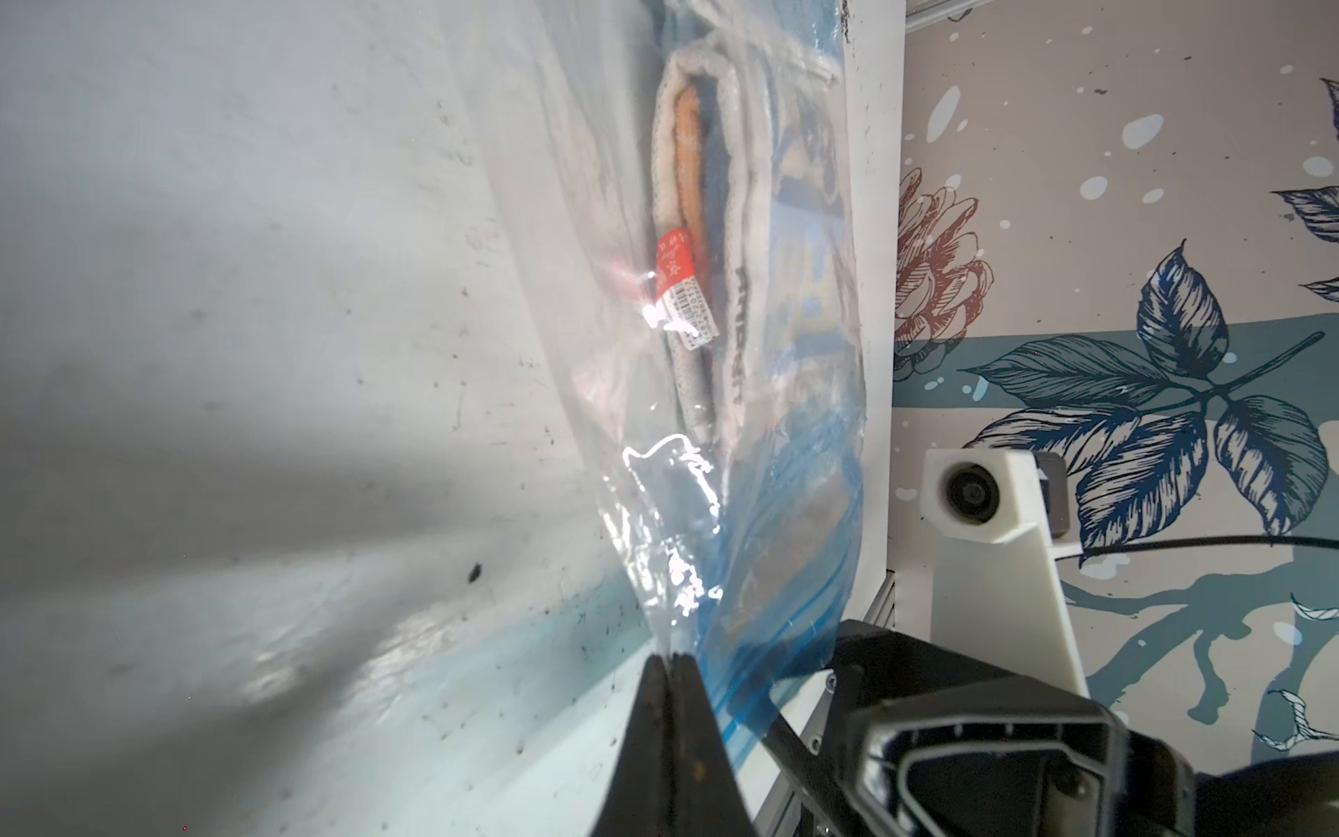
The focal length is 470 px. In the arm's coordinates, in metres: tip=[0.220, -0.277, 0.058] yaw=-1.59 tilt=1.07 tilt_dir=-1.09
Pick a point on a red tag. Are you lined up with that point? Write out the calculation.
Red tag: pixel (677, 268)
Going straight down, the gripper lands at: (520, 621)
Error right in the picture ≈ 0.051 m
Error up in the picture ≈ 0.090 m
Picture right, in the arm's axes = (cos(yaw), sin(yaw)) = (cos(-1.59), sin(-1.59)) = (-0.019, -1.000)
Picture up, in the arm's axes = (-sin(yaw), cos(yaw)) = (1.000, -0.019)
Move = error right · picture right + error up · picture up = 0.051 · (-0.019, -1.000) + 0.090 · (1.000, -0.019) = (0.089, -0.053) m
New position = tip + move = (0.220, -0.277) + (0.089, -0.053) = (0.309, -0.330) m
Length of the move = √(0.089² + (-0.053)²) = 0.104 m
Lined up (within 0.02 m)? 0.104 ≥ 0.02, so no
